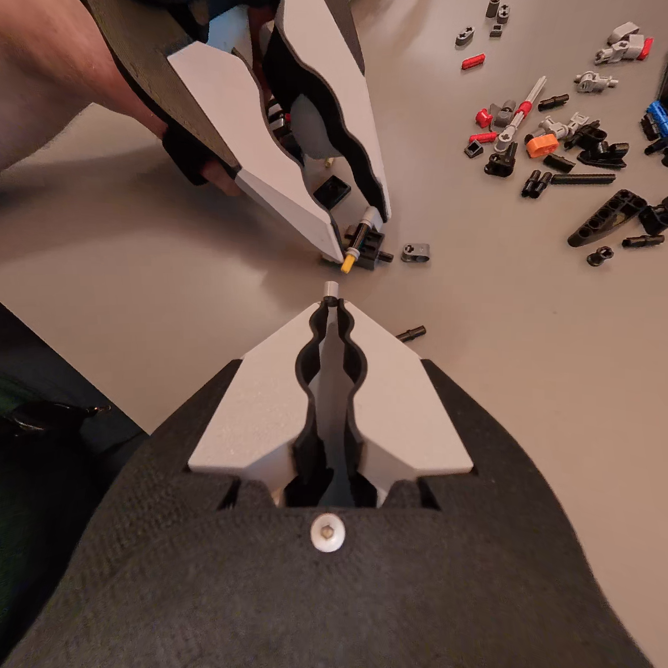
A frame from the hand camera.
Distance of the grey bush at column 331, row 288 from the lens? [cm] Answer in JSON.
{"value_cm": 14.3}
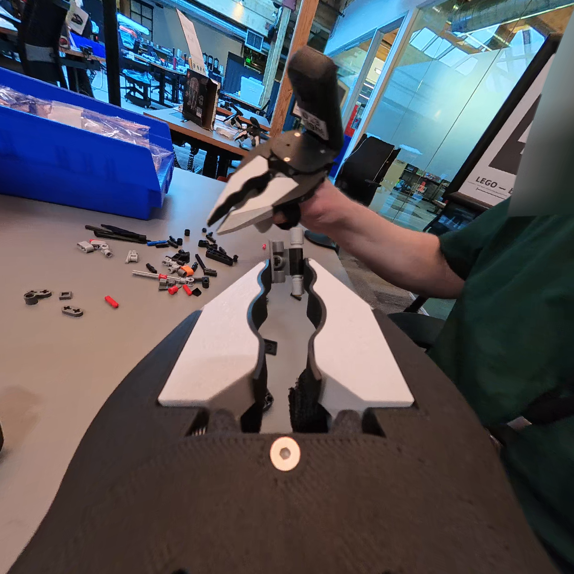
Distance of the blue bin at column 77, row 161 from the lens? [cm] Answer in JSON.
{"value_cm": 28.6}
